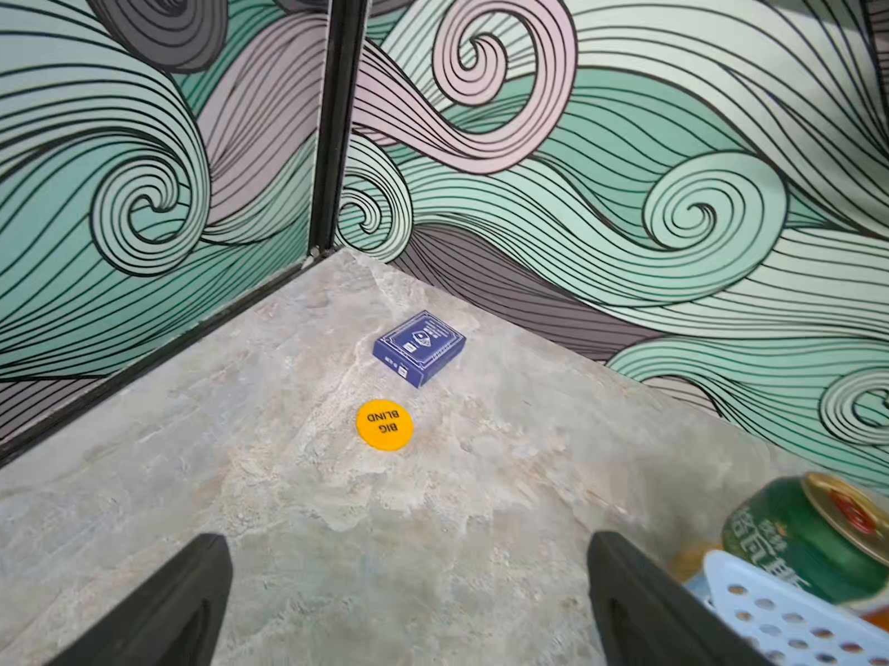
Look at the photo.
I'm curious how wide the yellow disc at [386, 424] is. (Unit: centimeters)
4.9 cm
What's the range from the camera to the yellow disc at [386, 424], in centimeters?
31.8 cm
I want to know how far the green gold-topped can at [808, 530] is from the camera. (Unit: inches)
8.1 in
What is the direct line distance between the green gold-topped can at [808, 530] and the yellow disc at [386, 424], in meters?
0.267 m
